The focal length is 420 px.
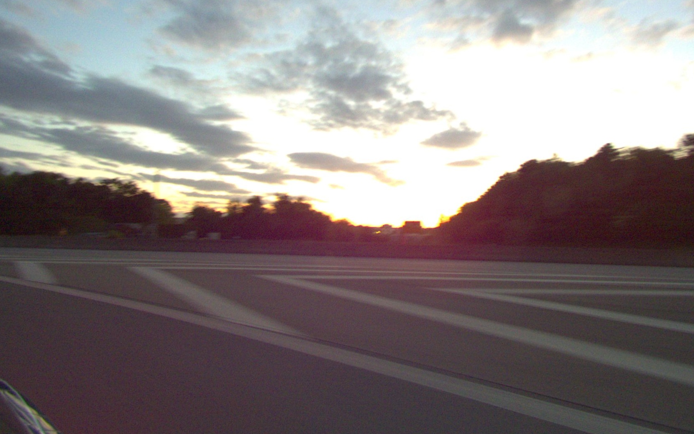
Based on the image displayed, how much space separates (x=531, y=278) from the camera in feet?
34.4

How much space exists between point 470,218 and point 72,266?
6563 cm

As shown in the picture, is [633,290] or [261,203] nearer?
[633,290]

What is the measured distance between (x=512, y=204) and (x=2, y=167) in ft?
305

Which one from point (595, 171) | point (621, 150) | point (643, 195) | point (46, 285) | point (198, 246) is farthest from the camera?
point (621, 150)

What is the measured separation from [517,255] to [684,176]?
41.4 meters

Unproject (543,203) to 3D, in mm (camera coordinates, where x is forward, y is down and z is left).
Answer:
(56750, -1850, -27112)

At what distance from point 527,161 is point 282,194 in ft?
141

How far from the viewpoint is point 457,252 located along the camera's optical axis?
2460 cm

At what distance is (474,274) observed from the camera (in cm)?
1104

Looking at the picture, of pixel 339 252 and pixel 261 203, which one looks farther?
pixel 261 203

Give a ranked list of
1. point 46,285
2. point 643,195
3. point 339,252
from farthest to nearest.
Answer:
point 643,195 → point 339,252 → point 46,285

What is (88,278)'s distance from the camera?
9.38 metres

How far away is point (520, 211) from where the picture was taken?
6294 cm

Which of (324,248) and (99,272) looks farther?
(324,248)

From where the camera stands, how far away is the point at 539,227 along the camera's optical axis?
181 feet

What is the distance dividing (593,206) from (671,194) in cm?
804

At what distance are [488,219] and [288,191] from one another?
117ft

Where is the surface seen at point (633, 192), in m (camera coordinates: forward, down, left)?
(51.59, -3.04, -36.28)

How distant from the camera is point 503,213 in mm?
65135

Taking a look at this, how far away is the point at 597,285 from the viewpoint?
28.4 ft

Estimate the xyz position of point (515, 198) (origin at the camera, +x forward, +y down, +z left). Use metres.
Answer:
(66.22, -2.98, -27.06)

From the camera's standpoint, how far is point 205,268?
11.4 metres
